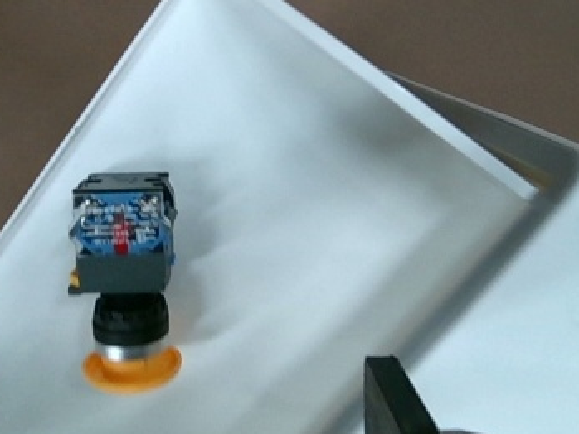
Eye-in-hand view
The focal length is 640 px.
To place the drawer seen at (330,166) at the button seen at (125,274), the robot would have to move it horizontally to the left in the image.
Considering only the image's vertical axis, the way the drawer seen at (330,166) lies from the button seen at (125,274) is up.
